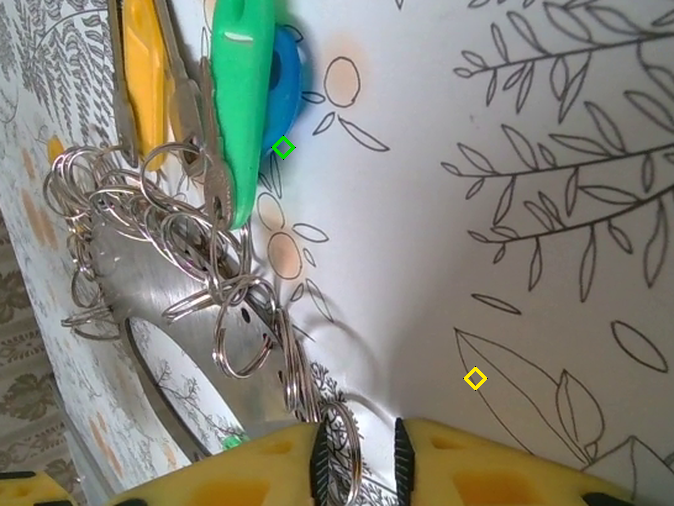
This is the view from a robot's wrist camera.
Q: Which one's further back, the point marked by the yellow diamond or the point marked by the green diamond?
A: The point marked by the green diamond
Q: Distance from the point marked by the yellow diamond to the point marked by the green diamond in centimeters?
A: Around 5.6 cm
